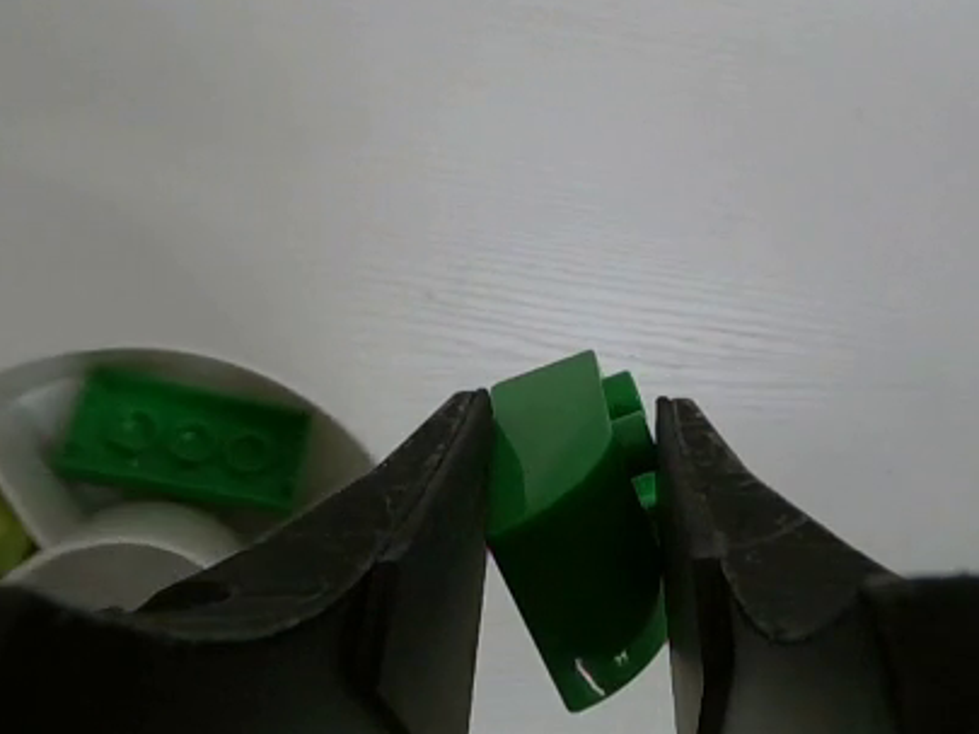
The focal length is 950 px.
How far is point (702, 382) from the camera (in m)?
0.380
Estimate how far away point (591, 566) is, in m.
0.130
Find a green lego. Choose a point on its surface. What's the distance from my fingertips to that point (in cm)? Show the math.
Where the fingertips would meet: at (571, 416), depth ≈ 14.9 cm
Green lego: at (148, 433), depth ≈ 25.8 cm
Ahead = object depth − fingertip depth = 25.8 − 14.9 = 10.9 cm
Right of the fingertips ≈ -12.1 cm
Down from the fingertips ≈ 1.7 cm
Total distance = √(ahead² + right² + down²) = √(10.9² + (-12.1)² + 1.7²) = 16.4 cm
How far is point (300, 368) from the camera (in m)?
0.325
